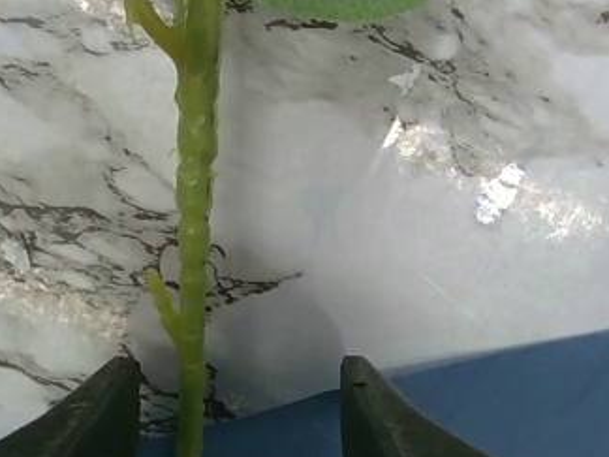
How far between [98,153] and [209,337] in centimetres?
4.4

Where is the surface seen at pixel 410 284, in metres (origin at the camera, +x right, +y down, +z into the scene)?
(0.022, 0.012, 0.153)

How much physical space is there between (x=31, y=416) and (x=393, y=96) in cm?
10.3

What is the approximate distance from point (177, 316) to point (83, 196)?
31 mm

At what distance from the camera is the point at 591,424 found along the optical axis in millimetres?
160

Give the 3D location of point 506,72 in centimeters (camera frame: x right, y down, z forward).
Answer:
(3.8, -3.0, 14.5)

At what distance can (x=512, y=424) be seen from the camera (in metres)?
0.159

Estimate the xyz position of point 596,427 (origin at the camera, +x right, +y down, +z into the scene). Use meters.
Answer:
(0.063, 0.043, 0.160)

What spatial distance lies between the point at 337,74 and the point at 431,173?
2.7cm

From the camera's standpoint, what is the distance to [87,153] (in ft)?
0.478

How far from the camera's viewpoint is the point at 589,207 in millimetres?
151

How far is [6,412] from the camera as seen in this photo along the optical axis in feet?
0.514

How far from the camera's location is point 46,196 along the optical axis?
14.7 cm

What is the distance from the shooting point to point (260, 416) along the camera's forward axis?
158mm

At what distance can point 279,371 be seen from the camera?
15.6 cm

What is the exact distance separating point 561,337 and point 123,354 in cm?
9.2

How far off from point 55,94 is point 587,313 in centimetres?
11.6

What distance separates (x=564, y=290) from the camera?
0.154m
